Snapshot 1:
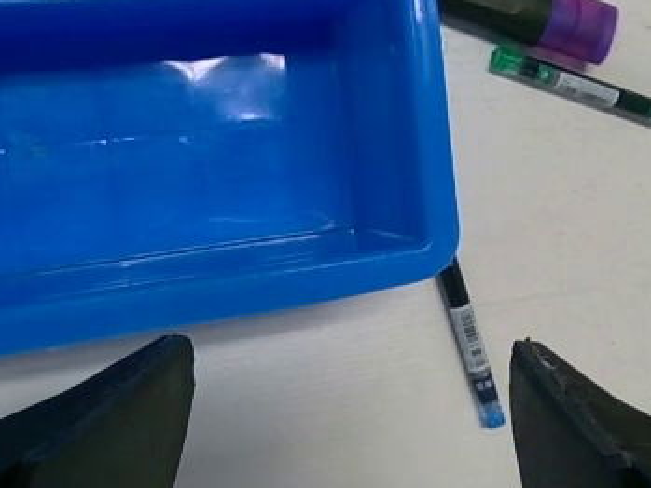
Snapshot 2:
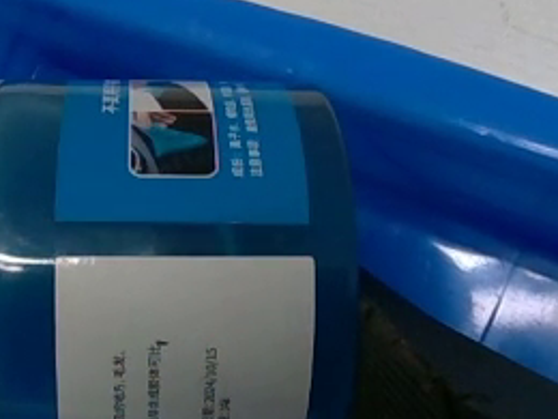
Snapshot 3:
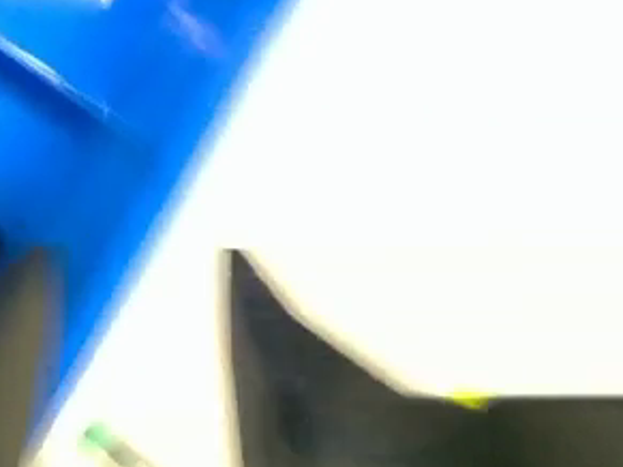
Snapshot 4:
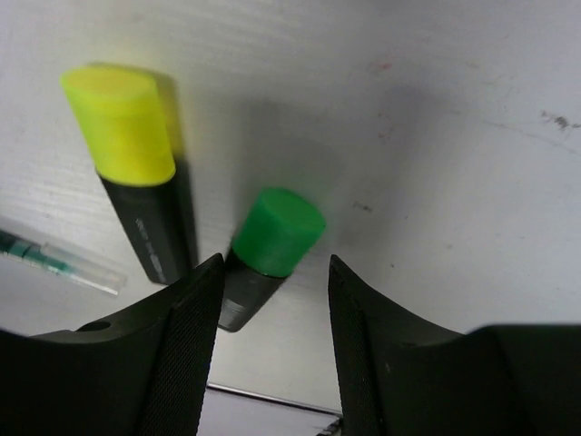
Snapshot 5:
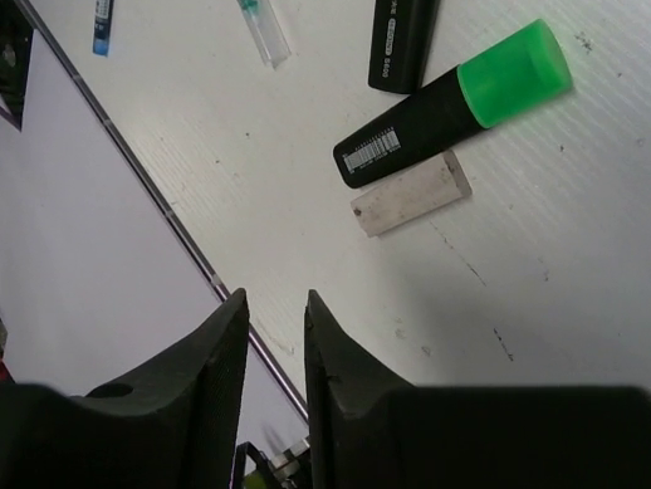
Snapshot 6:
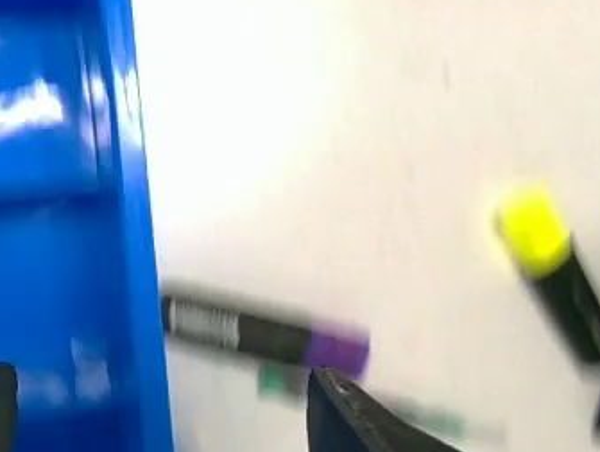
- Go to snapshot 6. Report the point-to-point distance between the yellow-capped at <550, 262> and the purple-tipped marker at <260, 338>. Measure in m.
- ~0.157 meters
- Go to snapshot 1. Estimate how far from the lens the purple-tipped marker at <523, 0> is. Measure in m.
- Roughly 0.292 meters from the viewpoint.
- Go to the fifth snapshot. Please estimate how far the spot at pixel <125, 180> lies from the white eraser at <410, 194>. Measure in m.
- 0.259 meters or so.
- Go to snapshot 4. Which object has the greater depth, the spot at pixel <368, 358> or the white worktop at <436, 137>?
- The white worktop at <436, 137> is further away.
